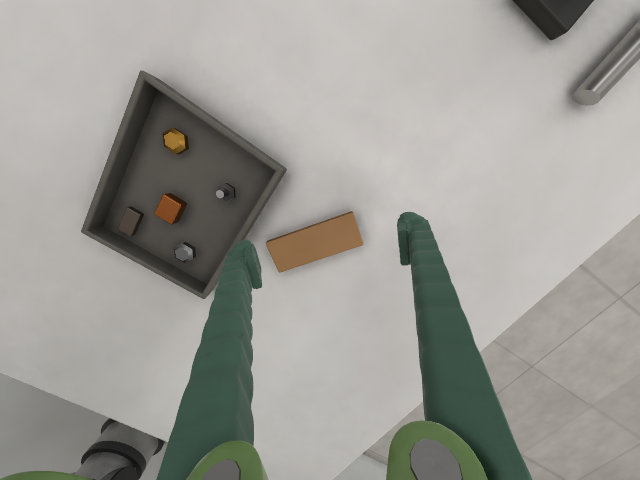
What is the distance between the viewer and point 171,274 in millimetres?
322

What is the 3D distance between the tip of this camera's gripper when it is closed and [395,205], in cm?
13.6

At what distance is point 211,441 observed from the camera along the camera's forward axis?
0.199 ft

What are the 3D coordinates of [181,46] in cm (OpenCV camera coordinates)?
(-15.7, -22.0, 25.9)

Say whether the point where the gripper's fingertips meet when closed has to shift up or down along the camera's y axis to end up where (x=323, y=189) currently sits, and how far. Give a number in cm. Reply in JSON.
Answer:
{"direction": "up", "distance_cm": 7.3}

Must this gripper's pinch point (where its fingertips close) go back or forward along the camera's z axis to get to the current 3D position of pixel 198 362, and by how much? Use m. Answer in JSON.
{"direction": "back", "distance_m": 0.144}

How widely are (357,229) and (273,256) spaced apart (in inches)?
4.90

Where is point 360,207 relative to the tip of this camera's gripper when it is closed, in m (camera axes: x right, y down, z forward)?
(0.049, -0.050, 0.081)

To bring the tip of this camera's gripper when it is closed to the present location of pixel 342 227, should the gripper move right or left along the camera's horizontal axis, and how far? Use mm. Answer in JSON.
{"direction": "right", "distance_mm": 24}

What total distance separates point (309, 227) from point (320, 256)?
45 mm

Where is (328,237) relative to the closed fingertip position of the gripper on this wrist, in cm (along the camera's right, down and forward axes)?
(0.5, -0.8, 8.2)

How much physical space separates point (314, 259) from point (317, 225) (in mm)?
50

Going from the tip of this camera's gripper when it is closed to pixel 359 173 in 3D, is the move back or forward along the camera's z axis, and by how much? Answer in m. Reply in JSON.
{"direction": "forward", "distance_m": 0.067}

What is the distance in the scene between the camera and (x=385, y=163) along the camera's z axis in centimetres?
29.6

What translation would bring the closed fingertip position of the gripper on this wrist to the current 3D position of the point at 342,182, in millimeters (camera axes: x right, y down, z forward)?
(23, -82, 71)

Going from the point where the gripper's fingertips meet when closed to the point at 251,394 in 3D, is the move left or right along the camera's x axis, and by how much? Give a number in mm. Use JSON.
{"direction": "left", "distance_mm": 36}

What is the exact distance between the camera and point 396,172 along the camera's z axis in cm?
29.9

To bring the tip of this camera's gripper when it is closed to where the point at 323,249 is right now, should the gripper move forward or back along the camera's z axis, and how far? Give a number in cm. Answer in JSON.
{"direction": "forward", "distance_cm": 8.8}

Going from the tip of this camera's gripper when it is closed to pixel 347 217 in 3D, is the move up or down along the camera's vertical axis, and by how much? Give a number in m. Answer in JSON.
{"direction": "up", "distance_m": 0.035}

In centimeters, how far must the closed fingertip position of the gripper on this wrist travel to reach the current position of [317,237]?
8.3
